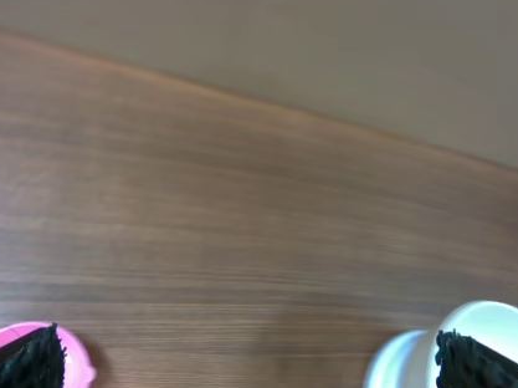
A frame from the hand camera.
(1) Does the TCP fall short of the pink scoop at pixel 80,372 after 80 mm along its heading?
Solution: yes
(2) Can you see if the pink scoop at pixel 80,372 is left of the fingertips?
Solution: yes
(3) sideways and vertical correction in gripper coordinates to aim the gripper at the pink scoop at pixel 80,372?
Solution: 124 mm to the left, then 150 mm down
